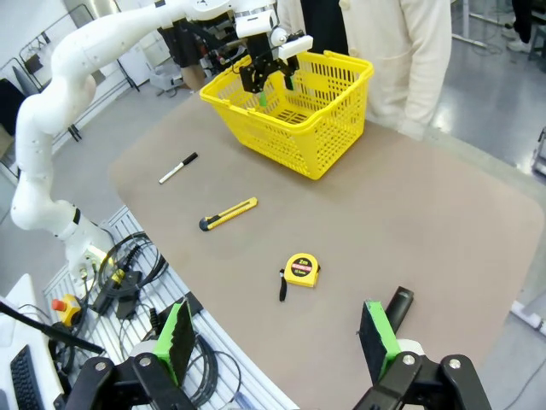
the spot at (9, 238) z-depth (m)	2.79
spatial distance the spot at (26, 62) to the spot at (23, 156) (m)	3.87
farther from camera (the spot at (26, 62) vs the spot at (23, 156))	spot at (26, 62)
depth order the spot at (424, 208) vs the spot at (192, 60) - farther	spot at (192, 60)
sensor-to-spot at (507, 26) distance (m)	2.50
viewer distance to the spot at (84, 194) (m)	2.70
